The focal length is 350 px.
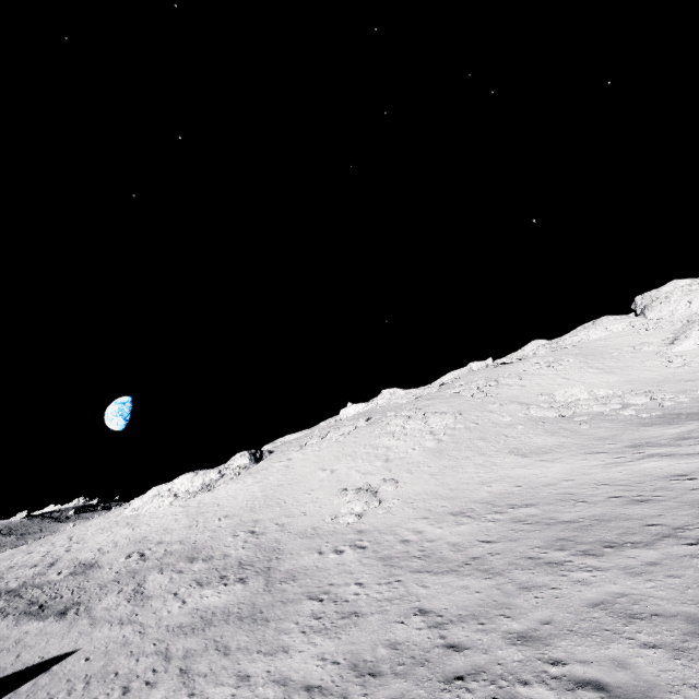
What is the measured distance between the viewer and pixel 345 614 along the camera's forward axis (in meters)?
11.7

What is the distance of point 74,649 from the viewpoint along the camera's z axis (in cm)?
1354

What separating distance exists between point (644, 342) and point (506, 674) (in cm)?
4893

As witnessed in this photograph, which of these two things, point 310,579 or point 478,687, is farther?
point 310,579

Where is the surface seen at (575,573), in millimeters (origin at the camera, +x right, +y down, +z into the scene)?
(6660, 6628, 10320)

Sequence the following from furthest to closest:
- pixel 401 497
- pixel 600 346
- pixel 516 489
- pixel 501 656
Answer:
pixel 600 346 > pixel 401 497 > pixel 516 489 > pixel 501 656

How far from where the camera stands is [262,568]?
56.4 feet

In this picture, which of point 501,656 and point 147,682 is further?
point 147,682

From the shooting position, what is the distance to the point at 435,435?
29.7 metres

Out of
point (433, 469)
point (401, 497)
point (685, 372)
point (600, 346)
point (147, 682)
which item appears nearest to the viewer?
point (147, 682)

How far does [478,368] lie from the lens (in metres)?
58.7

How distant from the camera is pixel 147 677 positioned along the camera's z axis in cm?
1097

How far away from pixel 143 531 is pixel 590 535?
104ft

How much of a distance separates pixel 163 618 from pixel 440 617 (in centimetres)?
1184

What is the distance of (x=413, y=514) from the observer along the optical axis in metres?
18.9

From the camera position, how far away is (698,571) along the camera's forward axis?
888 centimetres

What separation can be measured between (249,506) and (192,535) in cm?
431

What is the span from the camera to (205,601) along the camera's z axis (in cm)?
1533

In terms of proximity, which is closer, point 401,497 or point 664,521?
point 664,521

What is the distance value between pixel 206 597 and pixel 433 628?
36.0 ft

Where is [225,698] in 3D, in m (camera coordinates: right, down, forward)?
(-3.27, 9.21, 9.23)

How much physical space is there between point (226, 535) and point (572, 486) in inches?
804

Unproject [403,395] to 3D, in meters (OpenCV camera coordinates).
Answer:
(7.78, 6.68, 50.28)
